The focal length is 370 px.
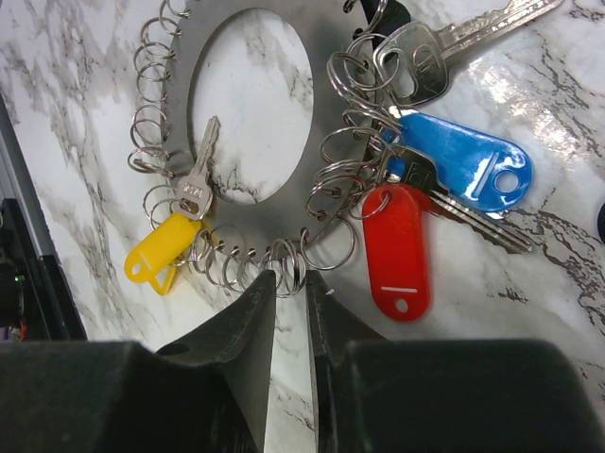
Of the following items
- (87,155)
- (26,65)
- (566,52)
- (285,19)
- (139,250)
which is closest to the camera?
(566,52)

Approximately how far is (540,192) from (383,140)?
0.163ft

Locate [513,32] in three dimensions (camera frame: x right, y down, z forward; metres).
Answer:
(0.062, -0.058, 0.109)

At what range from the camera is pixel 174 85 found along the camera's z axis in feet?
0.67

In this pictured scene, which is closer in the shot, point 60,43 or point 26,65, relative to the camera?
point 60,43

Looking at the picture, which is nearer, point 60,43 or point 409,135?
point 409,135

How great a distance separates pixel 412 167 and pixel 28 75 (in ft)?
1.28

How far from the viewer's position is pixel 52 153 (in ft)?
1.06

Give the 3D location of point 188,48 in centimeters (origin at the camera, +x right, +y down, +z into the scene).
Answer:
(-6.2, -9.6, 19.5)

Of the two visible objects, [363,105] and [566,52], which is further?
[363,105]

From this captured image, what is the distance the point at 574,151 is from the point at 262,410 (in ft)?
0.36

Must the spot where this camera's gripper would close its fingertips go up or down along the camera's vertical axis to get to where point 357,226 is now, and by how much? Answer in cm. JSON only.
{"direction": "up", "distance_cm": 2.0}

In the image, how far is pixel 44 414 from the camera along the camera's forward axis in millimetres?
30

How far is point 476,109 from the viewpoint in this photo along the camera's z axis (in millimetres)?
116

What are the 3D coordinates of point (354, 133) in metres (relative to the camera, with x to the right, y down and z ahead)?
(0.018, -0.035, 0.135)

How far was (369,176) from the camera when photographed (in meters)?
0.13

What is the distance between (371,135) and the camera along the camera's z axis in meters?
0.13

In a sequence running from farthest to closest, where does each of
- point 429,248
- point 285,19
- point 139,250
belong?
point 139,250 > point 285,19 > point 429,248

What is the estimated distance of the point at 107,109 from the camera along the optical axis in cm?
25.9

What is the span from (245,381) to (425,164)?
85 mm

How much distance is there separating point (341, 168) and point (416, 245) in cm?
3.9

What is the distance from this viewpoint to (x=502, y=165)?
0.11 meters

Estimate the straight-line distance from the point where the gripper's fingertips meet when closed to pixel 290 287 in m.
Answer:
0.02

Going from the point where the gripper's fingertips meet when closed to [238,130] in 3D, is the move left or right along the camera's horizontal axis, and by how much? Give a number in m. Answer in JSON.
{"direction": "left", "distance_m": 0.026}

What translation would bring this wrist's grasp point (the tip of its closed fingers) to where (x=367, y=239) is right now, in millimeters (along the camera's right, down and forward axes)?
(28, -16, -15)

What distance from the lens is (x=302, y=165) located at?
15.6cm

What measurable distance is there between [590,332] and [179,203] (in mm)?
181
